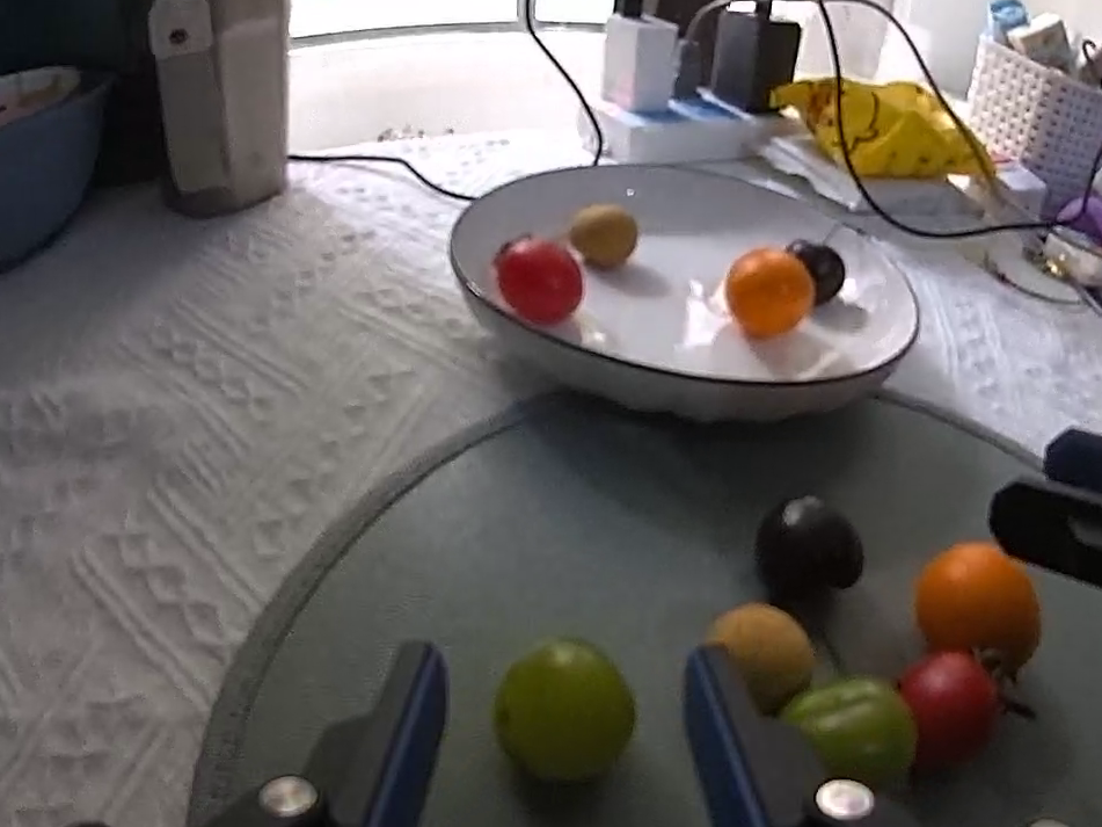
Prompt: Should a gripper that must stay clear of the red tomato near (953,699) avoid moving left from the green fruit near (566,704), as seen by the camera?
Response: No

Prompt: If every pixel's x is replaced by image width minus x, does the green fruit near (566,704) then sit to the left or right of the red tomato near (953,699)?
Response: Right

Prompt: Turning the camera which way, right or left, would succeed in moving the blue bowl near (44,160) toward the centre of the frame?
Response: Left

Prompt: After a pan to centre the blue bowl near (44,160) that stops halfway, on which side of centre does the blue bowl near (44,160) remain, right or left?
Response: Left

